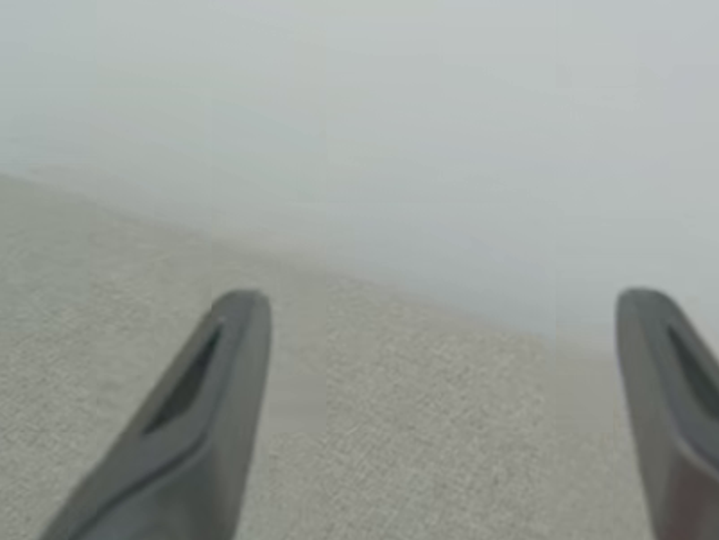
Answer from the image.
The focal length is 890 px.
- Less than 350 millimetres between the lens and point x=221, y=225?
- no
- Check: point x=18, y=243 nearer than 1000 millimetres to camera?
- yes
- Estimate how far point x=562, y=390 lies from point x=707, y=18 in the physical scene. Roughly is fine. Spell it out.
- two hundred sixty-three millimetres
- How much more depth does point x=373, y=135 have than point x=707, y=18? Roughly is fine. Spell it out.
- one hundred fifty-six millimetres
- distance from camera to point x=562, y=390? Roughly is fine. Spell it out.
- four hundred sixteen millimetres
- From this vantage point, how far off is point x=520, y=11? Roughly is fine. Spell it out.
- five hundred seventy-nine millimetres
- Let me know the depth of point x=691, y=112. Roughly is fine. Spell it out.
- five hundred forty-four millimetres
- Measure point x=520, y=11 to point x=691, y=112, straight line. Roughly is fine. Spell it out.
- one hundred thirty-two millimetres
